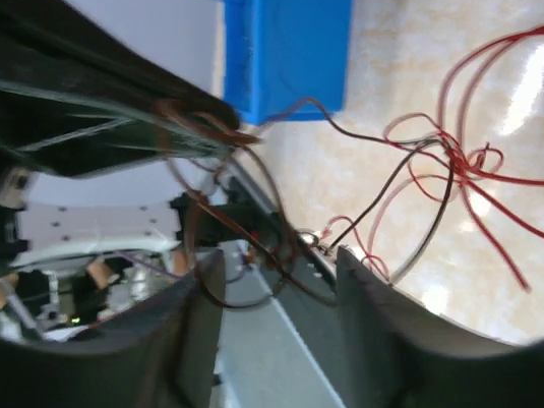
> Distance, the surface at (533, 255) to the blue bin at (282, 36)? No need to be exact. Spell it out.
Twenty-eight centimetres
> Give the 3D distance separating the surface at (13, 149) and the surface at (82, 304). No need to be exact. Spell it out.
Ninety-nine centimetres
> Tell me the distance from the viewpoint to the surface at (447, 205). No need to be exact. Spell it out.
Thirty-two centimetres
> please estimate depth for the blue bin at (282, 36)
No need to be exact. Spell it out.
Thirty-seven centimetres
